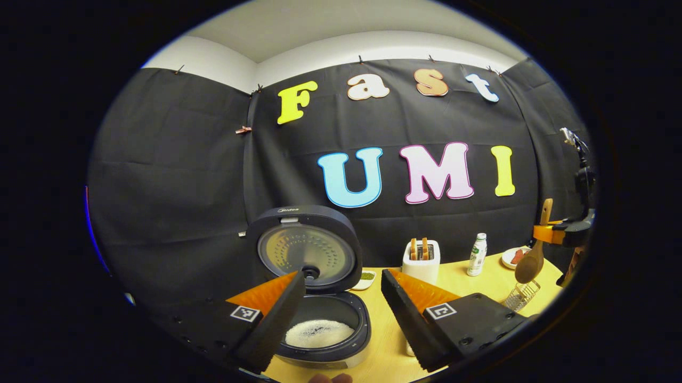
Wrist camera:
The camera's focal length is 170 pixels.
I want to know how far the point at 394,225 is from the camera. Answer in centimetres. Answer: 77.0 centimetres, roughly.
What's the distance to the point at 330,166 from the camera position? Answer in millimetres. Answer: The depth is 849 millimetres.
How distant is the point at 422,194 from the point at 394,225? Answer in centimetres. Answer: Estimated: 21.1 centimetres.
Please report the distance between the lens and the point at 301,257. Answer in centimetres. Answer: I'd say 34.0 centimetres.
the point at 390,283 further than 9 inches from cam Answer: nope
